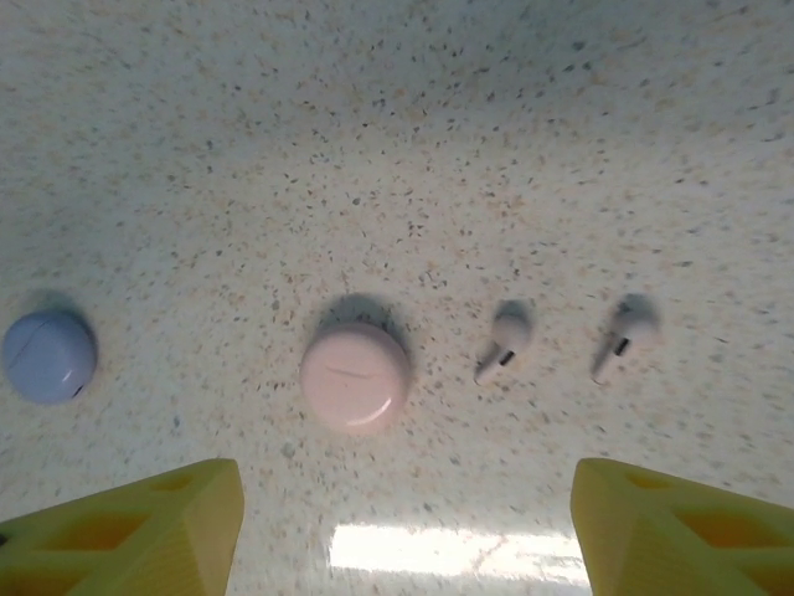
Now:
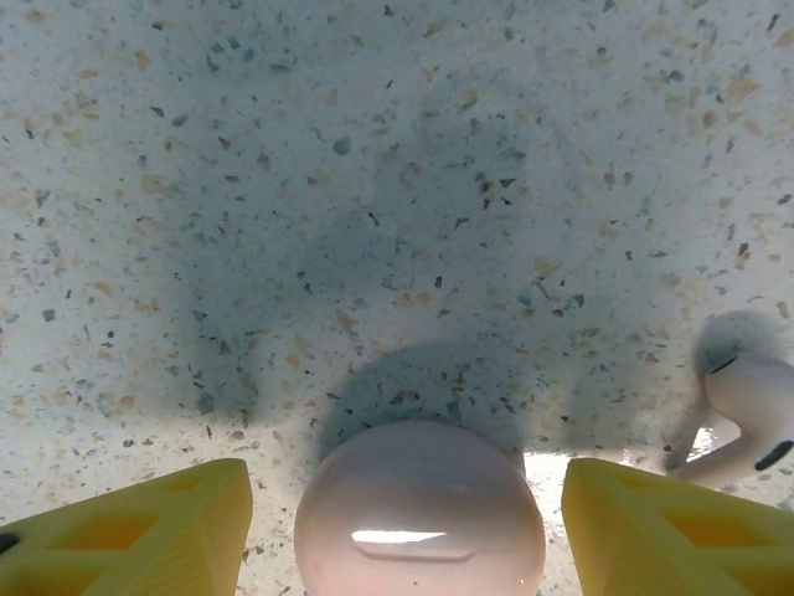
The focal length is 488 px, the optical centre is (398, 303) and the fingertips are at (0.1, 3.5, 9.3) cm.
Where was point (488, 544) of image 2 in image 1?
[379, 372]
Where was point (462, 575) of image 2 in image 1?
[366, 384]
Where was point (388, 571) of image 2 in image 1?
[336, 377]
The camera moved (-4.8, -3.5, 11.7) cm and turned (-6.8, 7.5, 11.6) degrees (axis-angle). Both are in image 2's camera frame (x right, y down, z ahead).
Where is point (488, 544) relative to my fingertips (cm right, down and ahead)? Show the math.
Same point in image 1: (379, 372)
Lens distortion: small
Corrected for the turn = (379, 372) rotated by (6.8, -7.5, -11.6) degrees = (324, 323)
Parallax in y = 323 − 544 = -221 px
Pixels from centre = 323 − 303 = 20 px
Depth = (focal length × move down − pixels from centre × move ahead) / parallax = (488 × (-3.5) − 20 × 11.7) / (-221) = (-1708 − 234) / (-221) = -1942 / (-221) = 8.8 cm
Right of the camera = (x − centre x) × depth / focal length = (488 − 398) × 8.8 / 488 = 1.6 cm
Down from the camera = (y − centre y) × depth / focal length = (544 − 303) × 8.8 / 488 = 4.3 cm
Offset = (right, down, depth) − fingertips = (1.6, 4.3, 8.8) − (0.1, 3.5, 9.3) = (1.5, 0.8, -0.5) cm
Is that point where the fingertips would close? yes
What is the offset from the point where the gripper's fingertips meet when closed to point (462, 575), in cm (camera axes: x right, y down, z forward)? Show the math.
Same point in image 1: (366, 384)
Lens distortion: small
Corrected for the turn = (366, 384) rotated by (6.8, -7.5, -11.6) degrees = (313, 338)
Parallax in y = 338 − 575 = -237 px
Pixels from centre = 338 − 303 = 35 px
Depth = (focal length × move down − pixels from centre × move ahead) / parallax = (488 × (-3.5) − 35 × 11.7) / (-237) = (-1708 − 409.5) / (-237) = -2117.5 / (-237) = 8.9 cm
Right of the camera = (x − centre x) × depth / focal length = (462 − 398) × 8.9 / 488 = 1.2 cm
Down from the camera = (y − centre y) × depth / focal length = (575 − 303) × 8.9 / 488 = 5.0 cm
Offset = (right, down, depth) − fingertips = (1.2, 5.0, 8.9) − (0.1, 3.5, 9.3) = (1.1, 1.5, -0.4) cm
Is that point where the fingertips would close? maybe
